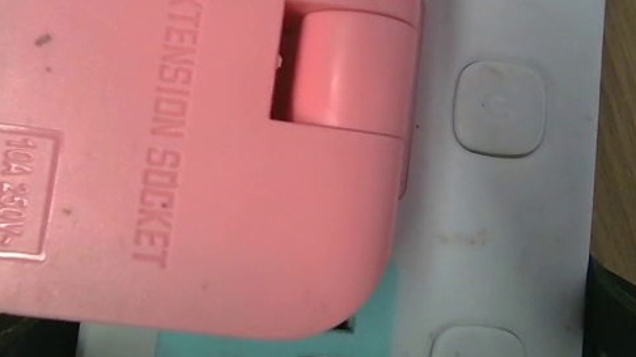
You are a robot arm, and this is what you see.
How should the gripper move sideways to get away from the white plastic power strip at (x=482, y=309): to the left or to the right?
left

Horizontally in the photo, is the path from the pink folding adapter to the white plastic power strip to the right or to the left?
right

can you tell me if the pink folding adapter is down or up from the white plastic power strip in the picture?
up

